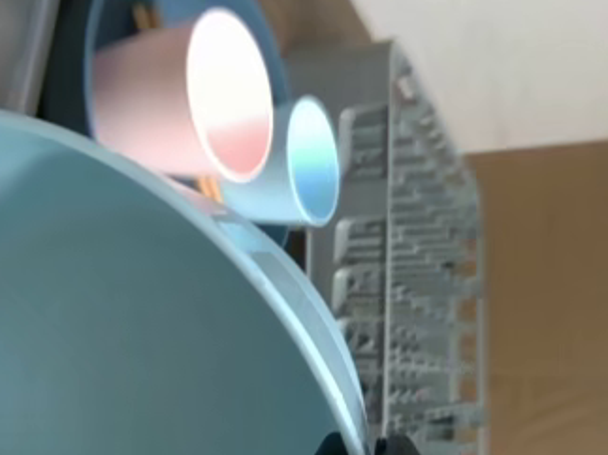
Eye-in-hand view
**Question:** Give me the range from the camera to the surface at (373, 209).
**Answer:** 0.483 metres

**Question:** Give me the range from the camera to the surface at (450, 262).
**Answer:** 0.901 metres

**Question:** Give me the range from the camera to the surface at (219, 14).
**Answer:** 0.279 metres

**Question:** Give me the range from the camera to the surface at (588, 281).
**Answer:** 0.996 metres

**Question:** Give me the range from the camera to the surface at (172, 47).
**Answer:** 0.266 metres

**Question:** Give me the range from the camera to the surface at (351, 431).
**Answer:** 0.078 metres

